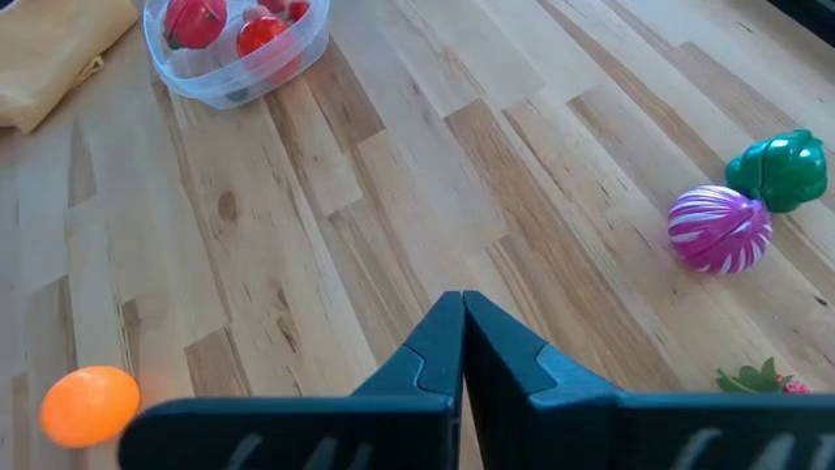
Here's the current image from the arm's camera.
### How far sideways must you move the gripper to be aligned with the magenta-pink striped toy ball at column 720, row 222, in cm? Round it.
Looks like 16cm to the right.

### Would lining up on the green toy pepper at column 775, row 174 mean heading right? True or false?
true

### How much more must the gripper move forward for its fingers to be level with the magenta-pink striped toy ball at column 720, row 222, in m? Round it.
Looks like 0.14m.

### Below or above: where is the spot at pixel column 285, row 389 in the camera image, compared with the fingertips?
In the camera image, the spot at pixel column 285, row 389 is below the fingertips.

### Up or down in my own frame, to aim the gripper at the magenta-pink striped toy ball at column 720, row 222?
It's down in the gripper's frame.

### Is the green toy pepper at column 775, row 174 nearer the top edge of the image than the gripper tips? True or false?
True.

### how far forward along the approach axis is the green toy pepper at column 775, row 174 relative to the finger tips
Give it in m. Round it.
About 0.15m, forward only.

